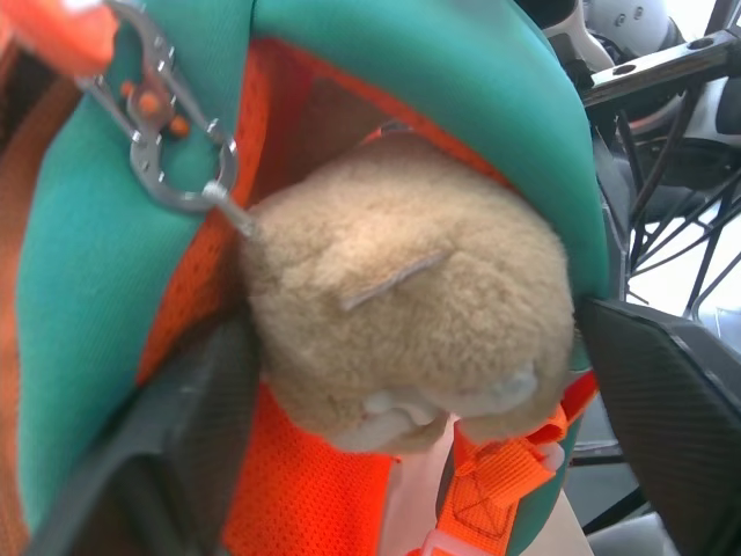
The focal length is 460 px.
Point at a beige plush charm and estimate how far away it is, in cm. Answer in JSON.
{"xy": [404, 313], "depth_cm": 7.1}
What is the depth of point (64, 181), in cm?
6.4
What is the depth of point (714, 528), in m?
0.06
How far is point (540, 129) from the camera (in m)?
0.08
